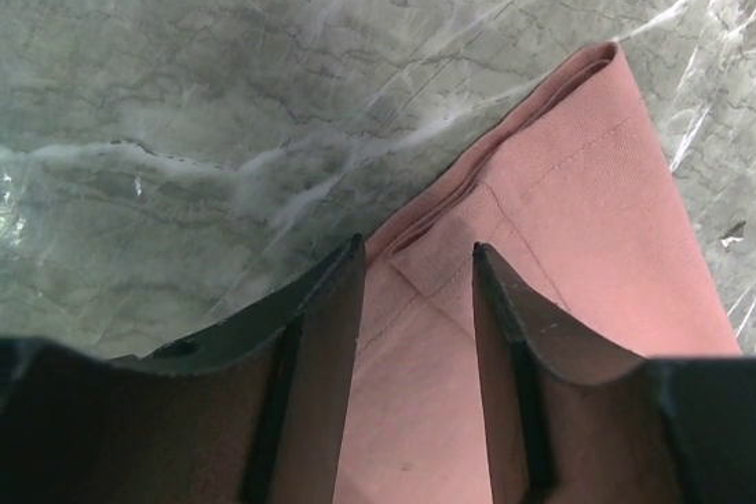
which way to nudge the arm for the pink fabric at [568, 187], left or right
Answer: Easy: right.
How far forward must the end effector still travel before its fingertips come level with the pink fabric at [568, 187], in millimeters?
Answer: That'd be 33 millimeters.
